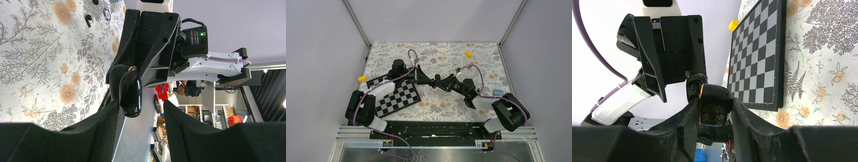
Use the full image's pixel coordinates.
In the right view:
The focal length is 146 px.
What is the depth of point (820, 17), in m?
0.24
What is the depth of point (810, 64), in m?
0.25
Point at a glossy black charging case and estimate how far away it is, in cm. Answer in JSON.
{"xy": [715, 99], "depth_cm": 13.0}
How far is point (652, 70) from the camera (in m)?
0.21
